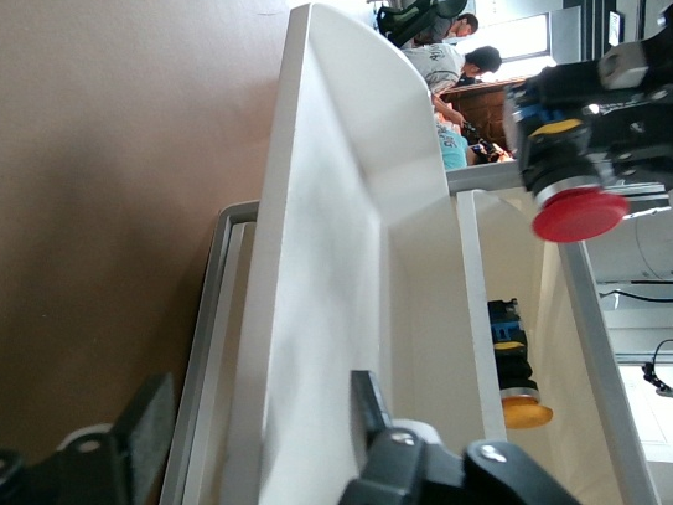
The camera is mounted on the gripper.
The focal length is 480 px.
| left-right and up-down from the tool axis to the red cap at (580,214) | right: 16.5 cm, up: 5.3 cm |
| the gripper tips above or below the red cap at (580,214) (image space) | below |
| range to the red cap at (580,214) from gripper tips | 19.9 cm |
